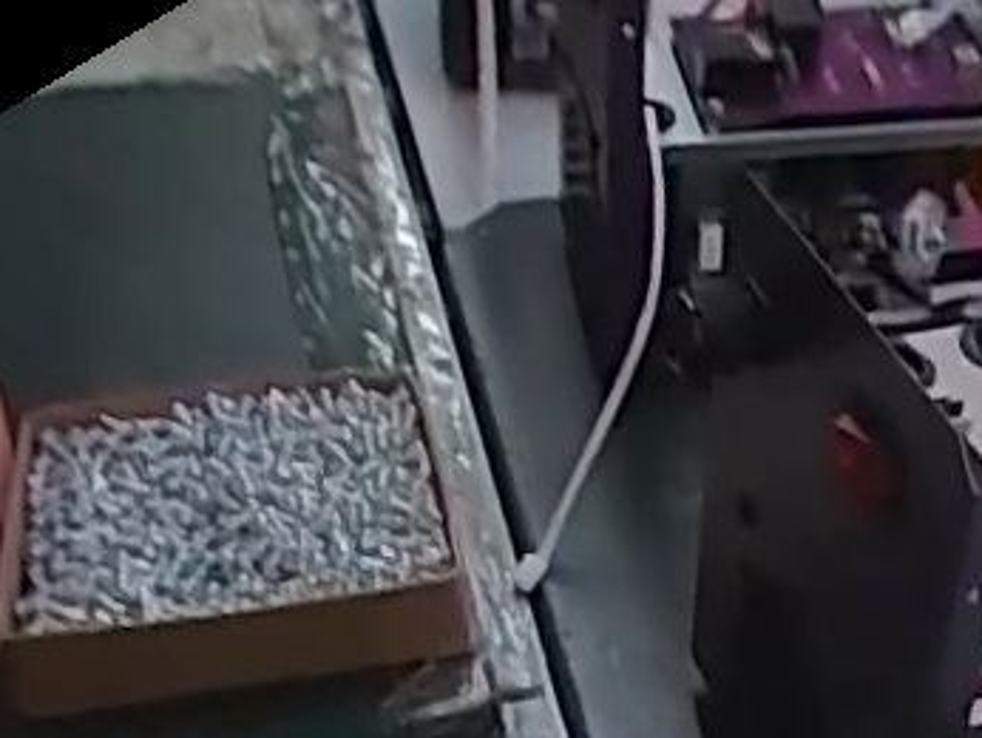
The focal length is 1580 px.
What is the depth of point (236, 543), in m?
0.613
